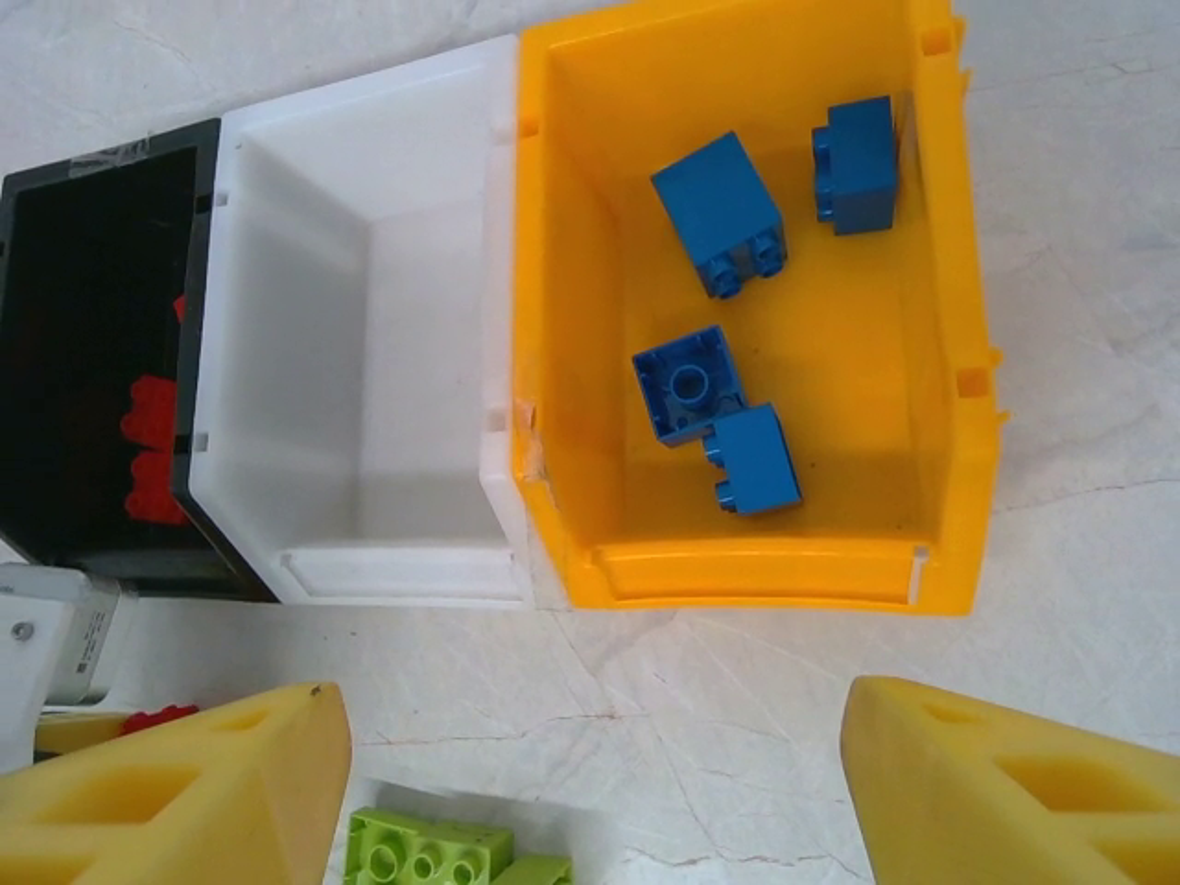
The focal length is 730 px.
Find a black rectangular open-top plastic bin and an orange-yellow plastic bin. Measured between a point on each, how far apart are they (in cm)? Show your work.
Black rectangular open-top plastic bin: at (93, 277), depth ≈ 32.2 cm
Orange-yellow plastic bin: at (849, 369), depth ≈ 24.8 cm
Offset in the image plane ≈ 31.5 cm
Depth offset = 32.2 − 24.8 = 7.4 cm
Distance = √(offset in the image plane² + depth offset²) = √(31.5² + 7.4²) = 32.4 cm
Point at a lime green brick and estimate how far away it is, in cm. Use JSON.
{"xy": [428, 849], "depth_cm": 26.0}
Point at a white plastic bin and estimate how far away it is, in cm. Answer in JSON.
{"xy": [371, 369], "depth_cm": 31.5}
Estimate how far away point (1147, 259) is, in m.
0.224
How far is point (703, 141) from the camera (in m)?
0.262
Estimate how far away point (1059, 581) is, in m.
0.220
